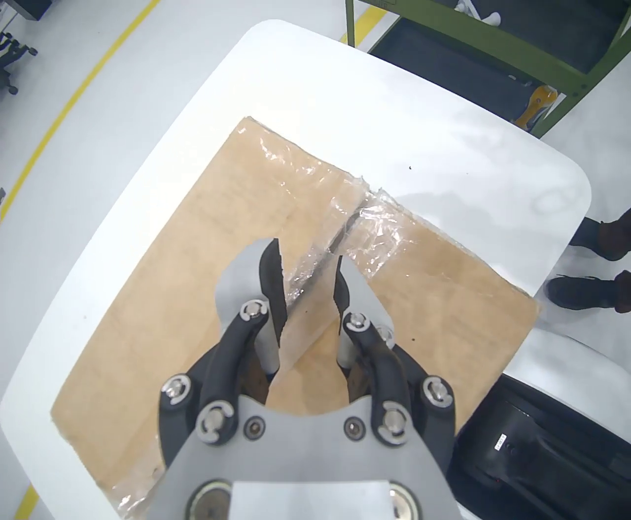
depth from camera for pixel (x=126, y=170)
About 47.7 inches

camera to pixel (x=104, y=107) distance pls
About 52.2 inches

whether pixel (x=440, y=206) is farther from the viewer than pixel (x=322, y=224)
Yep

